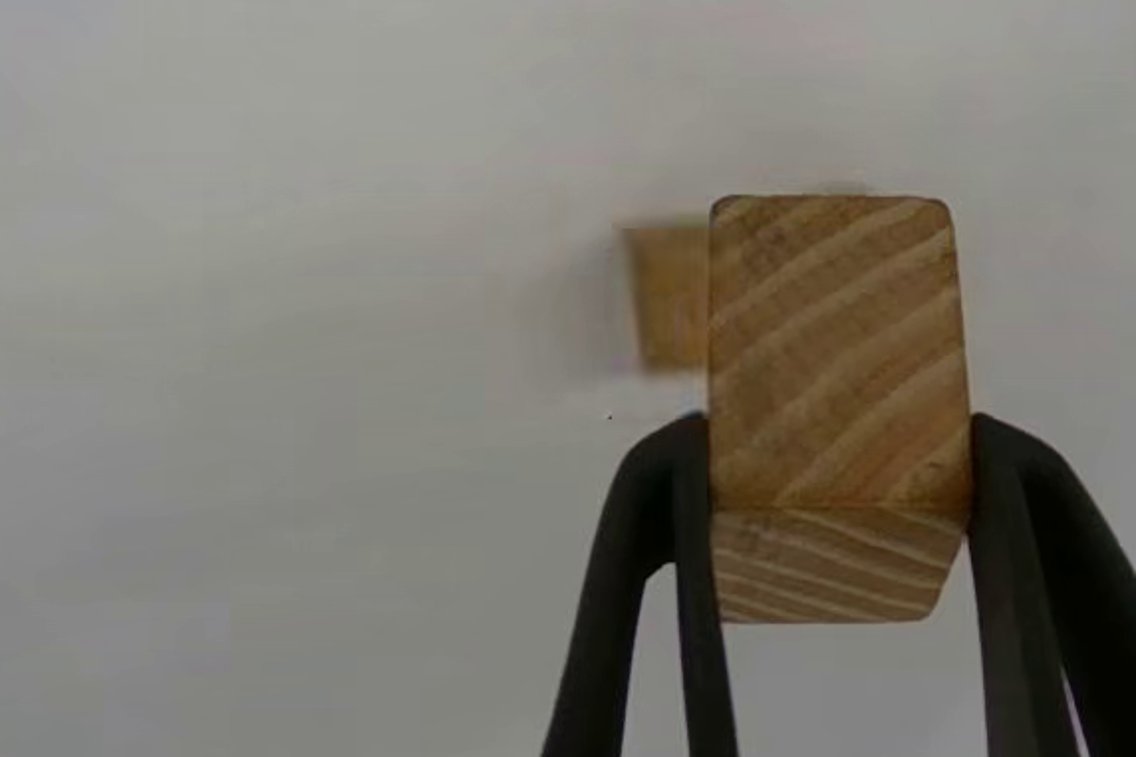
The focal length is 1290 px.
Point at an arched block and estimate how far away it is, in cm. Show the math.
Location: (666, 299)
Edge pixels: (660, 223), (681, 375)
Span in the image = √((681 - 660)² + (375 - 223)²) = 153 px
Real span ≈ 3.7 cm
Distance = focal length · real span / span in the image = 1290 · 3.7 / 153 = 31.2 cm
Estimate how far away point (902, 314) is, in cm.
12.5
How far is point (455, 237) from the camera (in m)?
0.311
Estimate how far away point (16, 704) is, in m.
0.327
